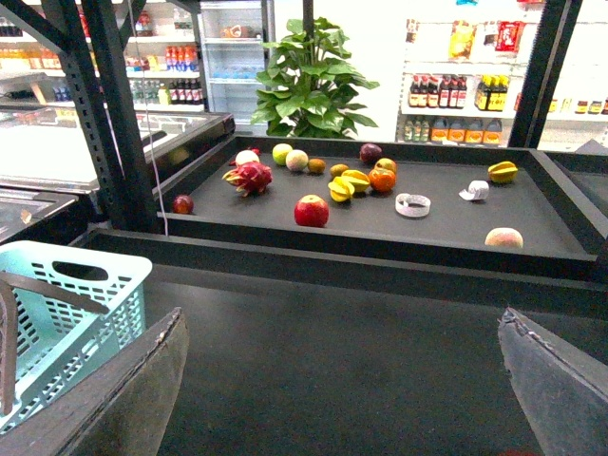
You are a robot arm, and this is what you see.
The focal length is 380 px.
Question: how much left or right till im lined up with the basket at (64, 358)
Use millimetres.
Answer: To line the gripper up with the basket at (64, 358), it needs to move 281 millimetres left.

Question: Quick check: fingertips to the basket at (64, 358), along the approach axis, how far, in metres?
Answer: Counting only the direction the gripper points, the basket at (64, 358) is ahead of the jaw tips by 0.219 metres.

